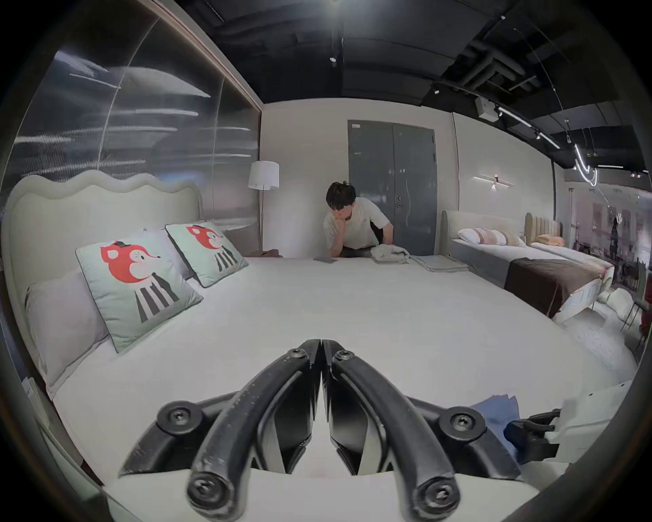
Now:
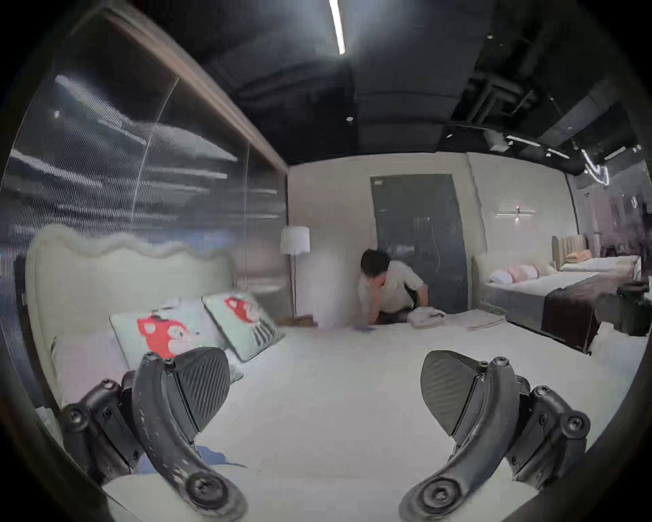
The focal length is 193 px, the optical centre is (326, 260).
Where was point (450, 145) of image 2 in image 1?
[436, 102]
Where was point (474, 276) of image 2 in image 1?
[443, 230]
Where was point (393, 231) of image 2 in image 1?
[366, 177]
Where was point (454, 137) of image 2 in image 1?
[441, 95]
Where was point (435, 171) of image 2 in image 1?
[417, 124]
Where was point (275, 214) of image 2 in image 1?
[246, 153]
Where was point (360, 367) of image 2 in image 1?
[318, 290]
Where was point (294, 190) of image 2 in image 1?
[267, 127]
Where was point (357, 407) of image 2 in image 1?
[310, 324]
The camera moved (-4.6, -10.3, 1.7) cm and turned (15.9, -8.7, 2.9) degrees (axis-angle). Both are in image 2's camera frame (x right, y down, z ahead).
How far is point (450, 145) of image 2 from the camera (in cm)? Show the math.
In image 1: (436, 102)
Lens distortion: too large to triangulate
Depth by eye ≈ 259.1 cm
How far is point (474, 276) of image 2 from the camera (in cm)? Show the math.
In image 1: (443, 230)
Lens distortion: too large to triangulate
Depth by eye ≈ 241.5 cm
